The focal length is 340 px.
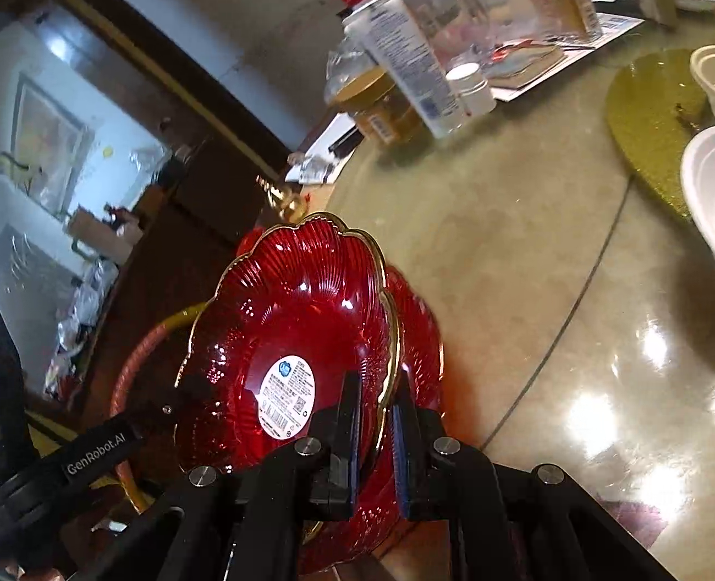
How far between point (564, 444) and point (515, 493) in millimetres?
127

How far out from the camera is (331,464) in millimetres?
75

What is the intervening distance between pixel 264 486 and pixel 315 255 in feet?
0.44

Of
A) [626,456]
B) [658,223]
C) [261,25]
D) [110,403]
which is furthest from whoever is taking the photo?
[261,25]

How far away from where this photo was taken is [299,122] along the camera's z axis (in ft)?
5.58

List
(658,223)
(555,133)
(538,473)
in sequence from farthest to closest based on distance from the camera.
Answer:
(555,133), (658,223), (538,473)

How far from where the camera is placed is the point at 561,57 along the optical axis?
0.27 metres

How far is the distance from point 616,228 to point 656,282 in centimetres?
5.3

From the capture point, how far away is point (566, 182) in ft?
0.77

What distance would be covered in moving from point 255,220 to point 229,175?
23.2 cm

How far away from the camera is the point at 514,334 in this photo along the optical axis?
20.7cm

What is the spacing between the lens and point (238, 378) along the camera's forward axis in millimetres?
199

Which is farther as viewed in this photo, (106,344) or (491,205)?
(106,344)

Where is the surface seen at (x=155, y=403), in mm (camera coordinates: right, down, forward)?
(-108, 59, 150)

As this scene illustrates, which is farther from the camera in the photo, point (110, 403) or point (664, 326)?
point (110, 403)

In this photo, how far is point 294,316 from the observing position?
19.4cm

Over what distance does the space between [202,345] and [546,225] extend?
0.859ft

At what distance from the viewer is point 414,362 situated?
140 mm

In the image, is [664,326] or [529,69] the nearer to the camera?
[664,326]

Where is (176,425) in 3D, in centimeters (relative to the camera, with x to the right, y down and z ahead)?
(-10.7, 7.8, 16.7)

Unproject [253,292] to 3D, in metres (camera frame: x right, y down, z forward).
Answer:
(-0.065, 0.001, 0.204)

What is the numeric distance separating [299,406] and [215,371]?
68mm

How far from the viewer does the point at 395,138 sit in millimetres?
342
